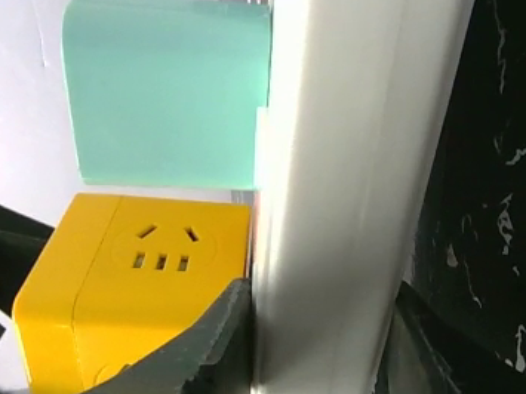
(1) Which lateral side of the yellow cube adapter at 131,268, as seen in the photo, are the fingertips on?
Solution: right
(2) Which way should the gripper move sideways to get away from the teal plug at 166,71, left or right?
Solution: right
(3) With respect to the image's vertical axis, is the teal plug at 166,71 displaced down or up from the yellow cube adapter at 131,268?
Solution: up
